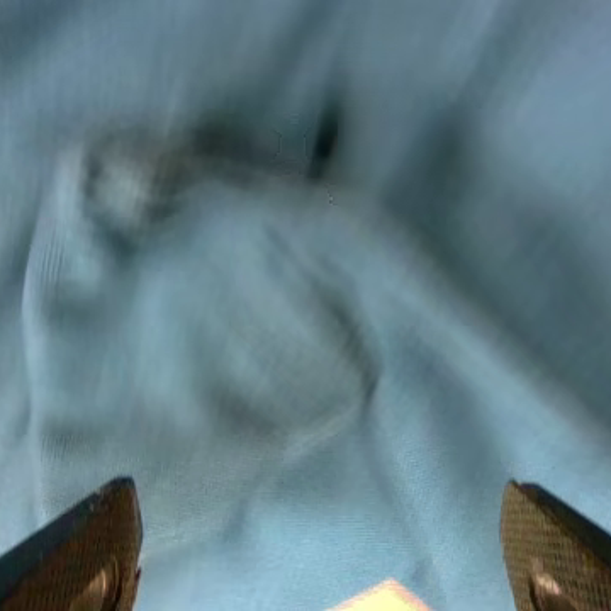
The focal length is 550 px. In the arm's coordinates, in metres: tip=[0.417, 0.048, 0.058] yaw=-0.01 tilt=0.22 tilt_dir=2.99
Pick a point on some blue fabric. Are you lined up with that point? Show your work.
Blue fabric: pixel (554, 304)
Where the gripper would land: (385, 337)
Gap right in the image ≈ 0.043 m
Gap up in the image ≈ 0.014 m
Image right, in the arm's axes = (cos(yaw), sin(yaw)) = (cos(-0.01), sin(-0.01)) = (1.000, -0.010)
Image up, in the arm's axes = (-sin(yaw), cos(yaw)) = (0.010, 1.000)
Move = gap right × image right + gap up × image up = 0.043 × (1.000, -0.010) + 0.014 × (0.010, 1.000) = (0.043, 0.014) m
Target = tip + move = (0.417, 0.048) + (0.043, 0.014) = (0.460, 0.062) m
Length of the move = √(0.043² + 0.014²) = 0.045 m
Lined up (within 0.02 m)? 0.045 ≥ 0.02, so no
